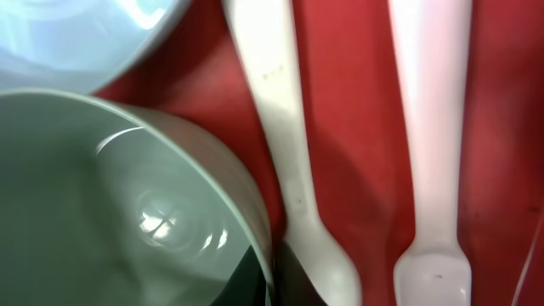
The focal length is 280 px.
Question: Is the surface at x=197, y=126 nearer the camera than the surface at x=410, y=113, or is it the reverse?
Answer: the surface at x=410, y=113

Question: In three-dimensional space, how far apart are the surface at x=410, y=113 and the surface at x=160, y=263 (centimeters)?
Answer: ~12.7 centimeters

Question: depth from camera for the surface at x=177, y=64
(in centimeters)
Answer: ~10.7 centimeters

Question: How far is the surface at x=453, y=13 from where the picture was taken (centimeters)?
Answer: ~7.5 centimeters

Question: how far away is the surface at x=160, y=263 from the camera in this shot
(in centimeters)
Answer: ~13.3 centimeters

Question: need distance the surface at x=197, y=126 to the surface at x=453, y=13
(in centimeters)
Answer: ~9.0 centimeters

